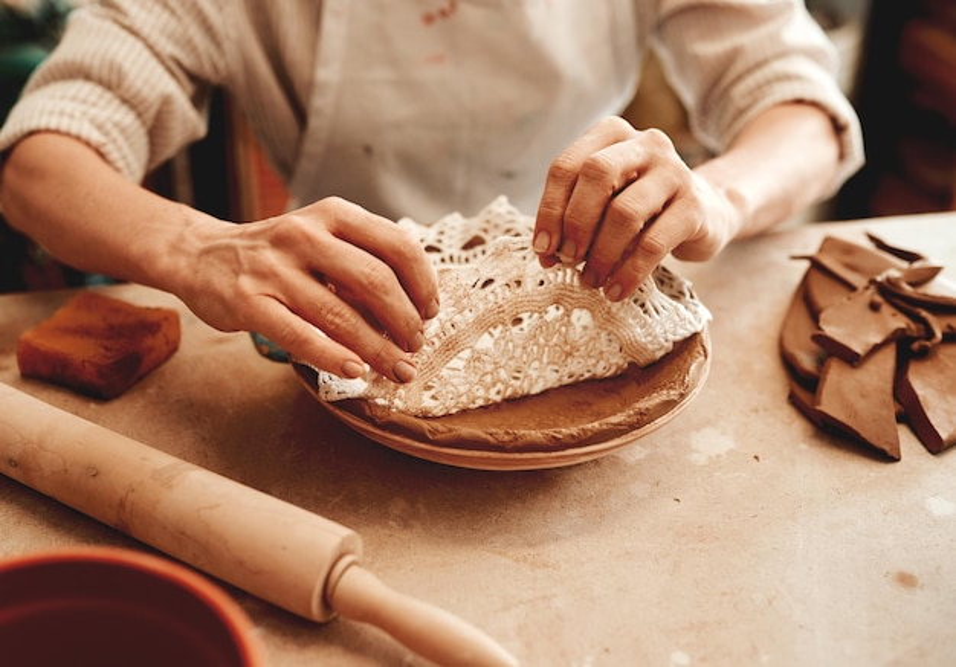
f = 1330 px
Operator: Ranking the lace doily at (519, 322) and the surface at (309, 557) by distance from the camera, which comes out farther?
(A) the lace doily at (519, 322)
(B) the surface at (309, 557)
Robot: A
